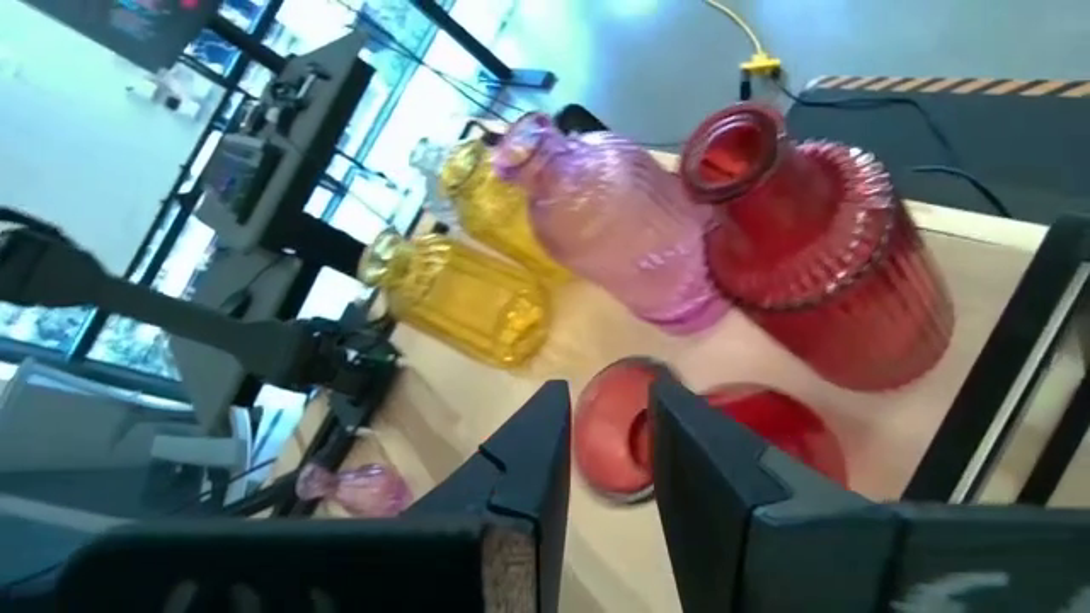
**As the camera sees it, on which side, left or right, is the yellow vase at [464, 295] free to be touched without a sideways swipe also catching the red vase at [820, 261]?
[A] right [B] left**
[B] left

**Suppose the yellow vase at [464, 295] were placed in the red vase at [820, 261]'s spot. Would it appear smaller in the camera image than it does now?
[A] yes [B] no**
[B] no

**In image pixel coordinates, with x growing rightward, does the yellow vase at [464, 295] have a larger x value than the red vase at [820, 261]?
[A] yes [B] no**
[B] no

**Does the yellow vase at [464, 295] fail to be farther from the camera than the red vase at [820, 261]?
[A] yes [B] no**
[B] no

